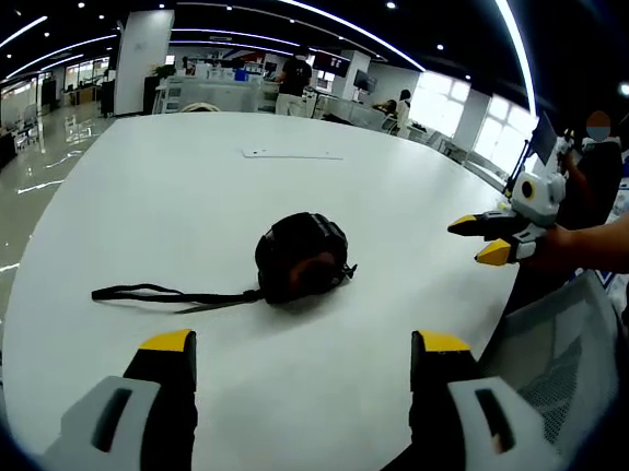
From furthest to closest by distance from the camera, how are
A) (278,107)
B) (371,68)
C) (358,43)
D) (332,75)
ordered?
1. (371,68)
2. (358,43)
3. (332,75)
4. (278,107)

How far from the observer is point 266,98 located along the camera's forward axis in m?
2.94

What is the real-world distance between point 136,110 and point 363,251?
5.33 m

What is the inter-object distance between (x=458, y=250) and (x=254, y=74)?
5.86 metres

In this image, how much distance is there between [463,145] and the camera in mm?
4554

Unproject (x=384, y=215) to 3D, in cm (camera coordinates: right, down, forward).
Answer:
(13.7, -3.8, 43.8)

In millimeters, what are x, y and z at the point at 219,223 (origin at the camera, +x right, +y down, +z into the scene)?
(-130, -16, 297)

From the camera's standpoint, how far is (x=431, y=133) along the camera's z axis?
4.93m

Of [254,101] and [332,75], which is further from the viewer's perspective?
[332,75]

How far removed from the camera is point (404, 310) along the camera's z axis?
25.5cm

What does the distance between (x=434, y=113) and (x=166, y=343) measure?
6759mm

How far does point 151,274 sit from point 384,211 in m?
0.41

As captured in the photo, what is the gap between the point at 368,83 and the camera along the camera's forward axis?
3.91 metres

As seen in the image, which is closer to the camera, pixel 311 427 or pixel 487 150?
pixel 311 427

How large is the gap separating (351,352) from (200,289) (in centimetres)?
16.1

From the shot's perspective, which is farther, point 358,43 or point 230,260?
point 358,43

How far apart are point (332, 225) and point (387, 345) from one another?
0.14 meters

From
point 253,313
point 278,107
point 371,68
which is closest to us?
point 253,313

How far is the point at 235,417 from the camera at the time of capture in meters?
0.13

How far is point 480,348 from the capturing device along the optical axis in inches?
8.71

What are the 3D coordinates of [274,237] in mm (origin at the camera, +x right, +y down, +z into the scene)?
(-36, 2, 202)

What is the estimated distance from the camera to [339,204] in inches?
16.72

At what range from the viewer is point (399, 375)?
18.4 cm
